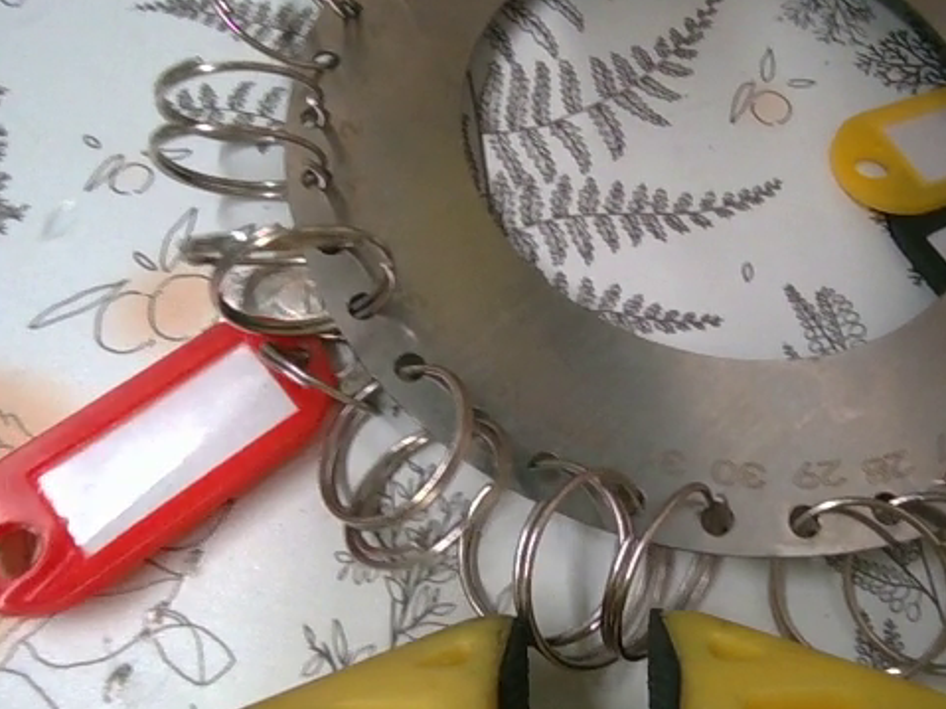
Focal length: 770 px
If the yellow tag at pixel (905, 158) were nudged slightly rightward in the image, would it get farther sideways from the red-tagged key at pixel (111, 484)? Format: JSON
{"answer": "yes"}
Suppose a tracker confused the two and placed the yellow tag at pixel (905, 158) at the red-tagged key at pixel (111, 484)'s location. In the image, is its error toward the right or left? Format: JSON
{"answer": "left"}
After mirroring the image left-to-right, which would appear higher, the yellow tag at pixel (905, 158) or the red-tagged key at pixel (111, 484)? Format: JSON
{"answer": "the yellow tag"}
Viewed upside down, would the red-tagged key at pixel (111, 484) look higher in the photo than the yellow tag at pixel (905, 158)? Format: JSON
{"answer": "yes"}
